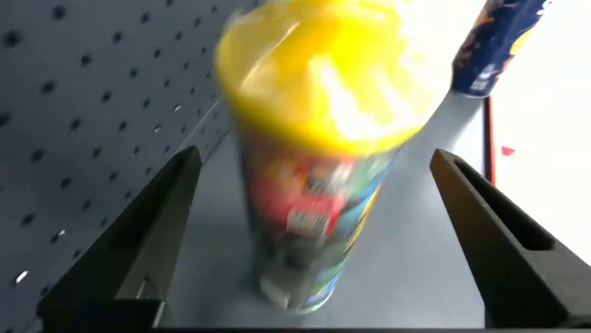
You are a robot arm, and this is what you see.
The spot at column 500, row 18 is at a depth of 0.336 metres.
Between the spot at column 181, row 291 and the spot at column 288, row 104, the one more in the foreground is the spot at column 288, row 104.
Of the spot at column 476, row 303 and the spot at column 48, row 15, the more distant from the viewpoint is the spot at column 476, row 303.
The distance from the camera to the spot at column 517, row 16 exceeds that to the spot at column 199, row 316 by 0.091 metres.
